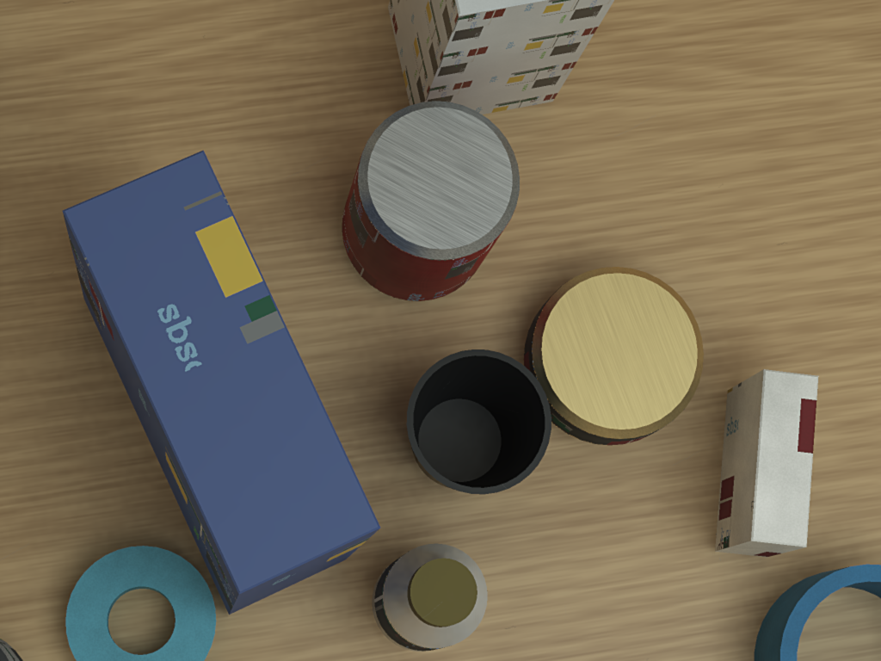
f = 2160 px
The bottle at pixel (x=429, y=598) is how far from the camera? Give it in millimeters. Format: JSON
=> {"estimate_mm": 955}
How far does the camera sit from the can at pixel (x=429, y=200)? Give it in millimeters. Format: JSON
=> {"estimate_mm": 973}
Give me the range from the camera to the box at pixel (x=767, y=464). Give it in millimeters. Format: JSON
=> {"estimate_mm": 1010}
